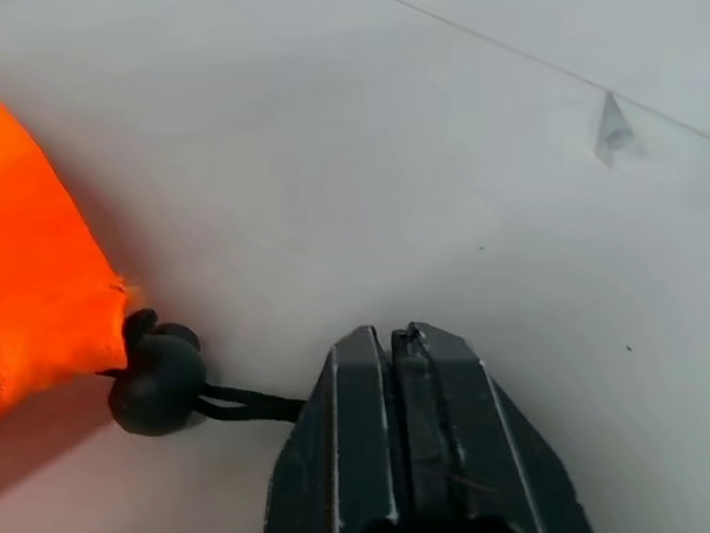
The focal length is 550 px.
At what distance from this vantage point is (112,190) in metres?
0.134

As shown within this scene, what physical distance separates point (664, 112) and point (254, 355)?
130 mm

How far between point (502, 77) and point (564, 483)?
0.134 meters

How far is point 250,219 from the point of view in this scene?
0.419 ft

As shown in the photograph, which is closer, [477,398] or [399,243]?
[477,398]

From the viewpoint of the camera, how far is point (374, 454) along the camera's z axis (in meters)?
0.062

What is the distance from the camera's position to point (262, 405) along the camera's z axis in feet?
0.301

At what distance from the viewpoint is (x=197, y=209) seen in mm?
130

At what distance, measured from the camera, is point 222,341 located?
0.360 feet

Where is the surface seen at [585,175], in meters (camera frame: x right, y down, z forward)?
(0.057, -0.023, 0.139)

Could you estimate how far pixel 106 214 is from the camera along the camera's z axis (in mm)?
131

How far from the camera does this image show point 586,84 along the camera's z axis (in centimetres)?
16.4

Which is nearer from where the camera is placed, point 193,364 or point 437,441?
point 437,441

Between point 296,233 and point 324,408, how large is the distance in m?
0.063

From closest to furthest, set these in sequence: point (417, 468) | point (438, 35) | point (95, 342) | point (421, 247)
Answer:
point (417, 468) < point (95, 342) < point (421, 247) < point (438, 35)

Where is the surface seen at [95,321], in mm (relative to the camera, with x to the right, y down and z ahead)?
(-41, 9, 85)

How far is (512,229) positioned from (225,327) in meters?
0.067

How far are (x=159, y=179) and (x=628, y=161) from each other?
119mm

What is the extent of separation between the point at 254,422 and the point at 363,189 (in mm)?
63

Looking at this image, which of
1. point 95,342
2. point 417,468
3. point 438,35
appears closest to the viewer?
point 417,468

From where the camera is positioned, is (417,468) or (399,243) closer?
(417,468)

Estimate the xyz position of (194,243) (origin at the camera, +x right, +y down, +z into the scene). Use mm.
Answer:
(-37, -5, 125)

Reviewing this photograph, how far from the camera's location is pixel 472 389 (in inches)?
2.72
